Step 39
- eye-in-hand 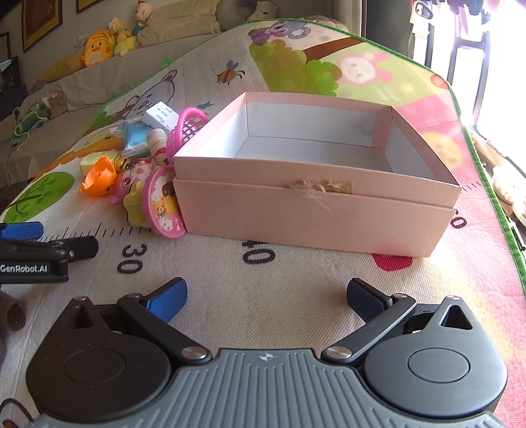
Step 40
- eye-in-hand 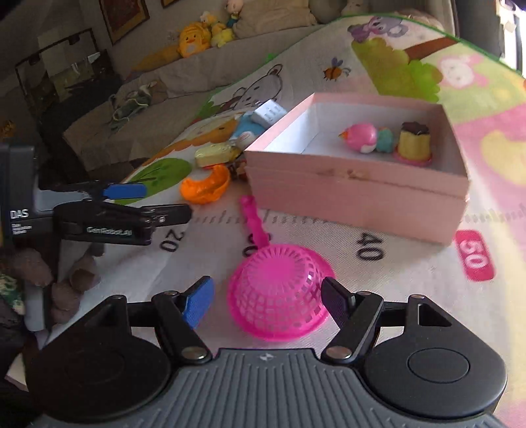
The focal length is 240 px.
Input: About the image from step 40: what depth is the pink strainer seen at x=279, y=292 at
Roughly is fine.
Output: I'd estimate 12 centimetres.
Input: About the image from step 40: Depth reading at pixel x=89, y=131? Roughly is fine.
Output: Roughly 170 centimetres.
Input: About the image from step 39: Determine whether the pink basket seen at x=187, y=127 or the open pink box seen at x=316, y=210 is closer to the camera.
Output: Closer: the open pink box
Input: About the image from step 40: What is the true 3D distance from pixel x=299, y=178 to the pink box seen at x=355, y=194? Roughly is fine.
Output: It's about 5 centimetres.
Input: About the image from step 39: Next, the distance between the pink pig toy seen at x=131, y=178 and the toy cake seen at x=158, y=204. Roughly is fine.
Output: Somewhere around 5 centimetres.
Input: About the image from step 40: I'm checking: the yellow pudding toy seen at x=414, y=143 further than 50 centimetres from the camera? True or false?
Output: False.
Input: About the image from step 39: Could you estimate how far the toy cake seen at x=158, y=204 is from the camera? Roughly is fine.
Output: Its depth is about 17 centimetres.
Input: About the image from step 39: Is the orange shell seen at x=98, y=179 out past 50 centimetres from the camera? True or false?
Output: False.
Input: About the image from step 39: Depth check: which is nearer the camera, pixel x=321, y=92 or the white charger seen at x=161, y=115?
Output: That's the white charger seen at x=161, y=115.
